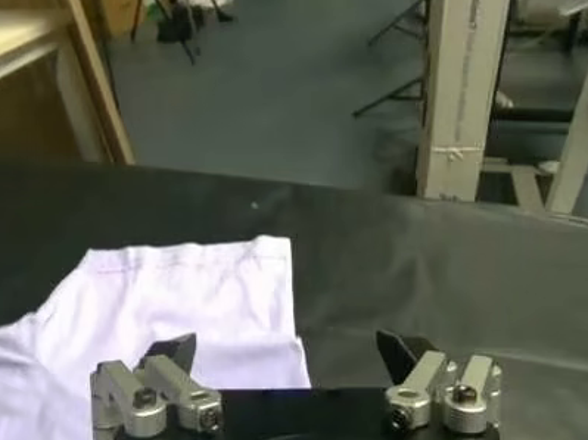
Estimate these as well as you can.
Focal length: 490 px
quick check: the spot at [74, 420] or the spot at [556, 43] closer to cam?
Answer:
spot at [74, 420]
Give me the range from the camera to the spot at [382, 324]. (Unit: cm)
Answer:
28.9
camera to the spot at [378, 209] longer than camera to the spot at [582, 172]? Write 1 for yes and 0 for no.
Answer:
0
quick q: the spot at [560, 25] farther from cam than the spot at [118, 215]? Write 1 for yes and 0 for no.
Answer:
1
